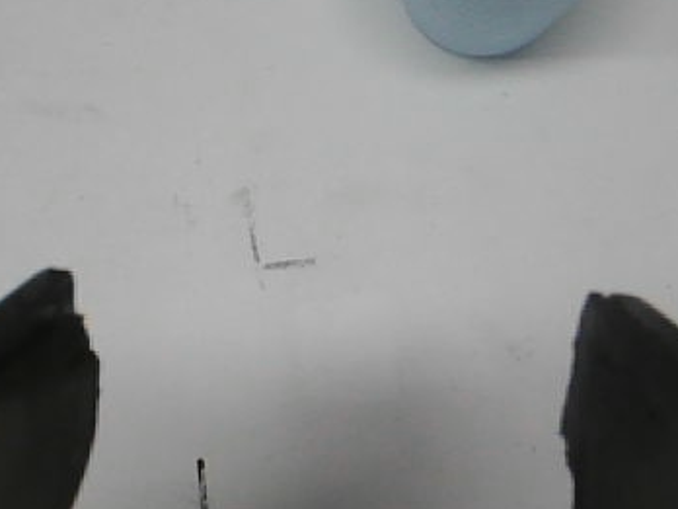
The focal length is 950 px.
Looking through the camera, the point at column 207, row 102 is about 32.7 cm away.
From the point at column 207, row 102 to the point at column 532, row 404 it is 14.7 cm.
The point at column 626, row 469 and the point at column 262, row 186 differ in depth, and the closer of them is the point at column 626, row 469.
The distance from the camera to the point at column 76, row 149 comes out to 32.4 cm.
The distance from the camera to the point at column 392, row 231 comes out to 32.1 cm.
